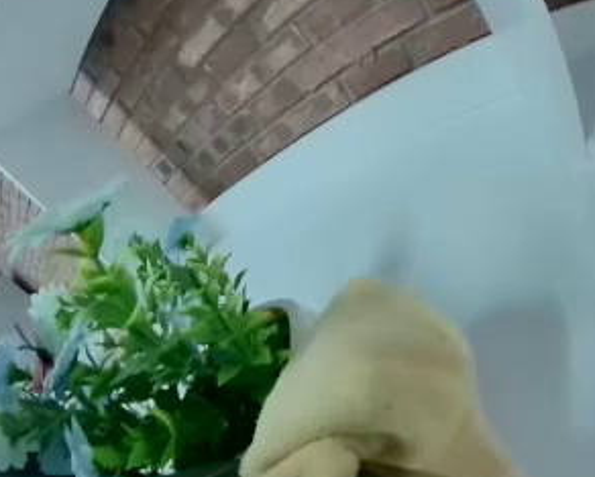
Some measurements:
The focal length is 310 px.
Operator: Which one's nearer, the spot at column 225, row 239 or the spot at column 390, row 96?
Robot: The spot at column 390, row 96.
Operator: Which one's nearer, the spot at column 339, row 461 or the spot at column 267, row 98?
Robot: The spot at column 339, row 461.
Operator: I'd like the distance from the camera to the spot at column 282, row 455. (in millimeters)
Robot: 81mm.
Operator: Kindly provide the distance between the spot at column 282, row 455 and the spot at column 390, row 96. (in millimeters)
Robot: 496mm.
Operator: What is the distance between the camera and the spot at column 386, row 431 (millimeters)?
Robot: 82mm.
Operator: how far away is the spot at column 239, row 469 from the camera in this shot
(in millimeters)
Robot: 82mm.
